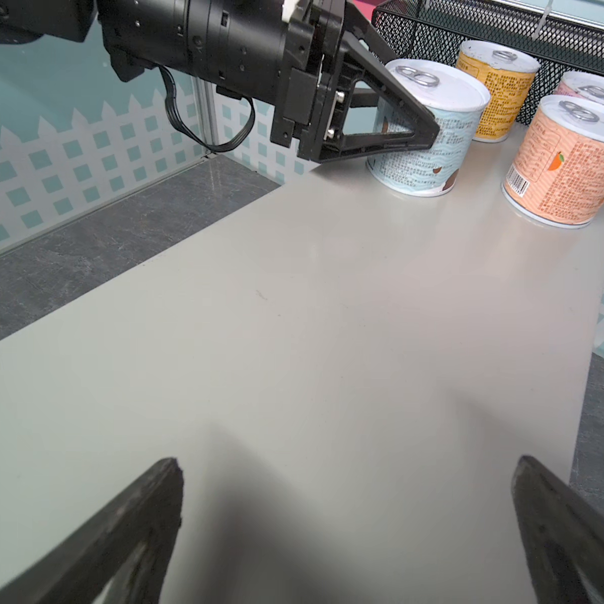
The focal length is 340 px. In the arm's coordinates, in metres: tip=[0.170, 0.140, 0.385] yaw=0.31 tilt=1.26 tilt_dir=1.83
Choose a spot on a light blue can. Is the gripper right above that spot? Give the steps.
Light blue can: at (417, 172)
Spot straight below the gripper: (331, 511)
Offset right in the picture ≈ 0.056 m
Offset up in the picture ≈ 0.198 m
Picture right, in the arm's axes = (cos(yaw), sin(yaw)) = (cos(0.31), sin(0.31)) = (0.952, 0.305)
Picture up, in the arm's axes = (-sin(yaw), cos(yaw)) = (-0.305, 0.952)
Move = offset right · picture right + offset up · picture up = 0.056 · (0.952, 0.305) + 0.198 · (-0.305, 0.952) = (-0.007, 0.206) m
Goal = tip + move = (0.170, 0.140) + (-0.007, 0.206) = (0.163, 0.346) m
Distance to move = √((-0.007)² + 0.206²) = 0.206 m
Lined up (within 0.02 m)? 0.206 ≥ 0.02, so no
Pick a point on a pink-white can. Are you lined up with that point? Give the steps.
Pink-white can: at (592, 86)
Spot straight below the gripper: (331, 511)
Offset right in the picture ≈ 0.214 m
Offset up in the picture ≈ 0.292 m
Picture right, in the arm's axes = (cos(yaw), sin(yaw)) = (cos(0.31), sin(0.31)) = (0.952, 0.305)
Picture up, in the arm's axes = (-sin(yaw), cos(yaw)) = (-0.305, 0.952)
Move = offset right · picture right + offset up · picture up = 0.214 · (0.952, 0.305) + 0.292 · (-0.305, 0.952) = (0.115, 0.343) m
Goal = tip + move = (0.170, 0.140) + (0.115, 0.343) = (0.285, 0.483) m
Distance to move = √(0.115² + 0.343²) = 0.362 m
Lined up (within 0.02 m)? 0.362 ≥ 0.02, so no
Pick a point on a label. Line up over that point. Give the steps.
Label: at (572, 168)
Spot straight below the gripper: (331, 511)
Offset right in the picture ≈ 0.156 m
Offset up in the picture ≈ 0.185 m
Picture right, in the arm's axes = (cos(yaw), sin(yaw)) = (cos(0.31), sin(0.31)) = (0.952, 0.305)
Picture up, in the arm's axes = (-sin(yaw), cos(yaw)) = (-0.305, 0.952)
Move = offset right · picture right + offset up · picture up = 0.156 · (0.952, 0.305) + 0.185 · (-0.305, 0.952) = (0.092, 0.224) m
Goal = tip + move = (0.170, 0.140) + (0.092, 0.224) = (0.262, 0.364) m
Distance to move = √(0.092² + 0.224²) = 0.242 m
Lined up to begin with (within 0.02 m)? 0.242 ≥ 0.02, so no
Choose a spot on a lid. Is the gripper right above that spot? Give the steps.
Lid: at (585, 116)
Spot straight below the gripper: (331, 511)
Offset right in the picture ≈ 0.170 m
Offset up in the picture ≈ 0.221 m
Picture right, in the arm's axes = (cos(yaw), sin(yaw)) = (cos(0.31), sin(0.31)) = (0.952, 0.305)
Picture up, in the arm's axes = (-sin(yaw), cos(yaw)) = (-0.305, 0.952)
Move = offset right · picture right + offset up · picture up = 0.170 · (0.952, 0.305) + 0.221 · (-0.305, 0.952) = (0.094, 0.262) m
Goal = tip + move = (0.170, 0.140) + (0.094, 0.262) = (0.264, 0.402) m
Distance to move = √(0.094² + 0.262²) = 0.278 m
Lined up (within 0.02 m)? 0.278 ≥ 0.02, so no
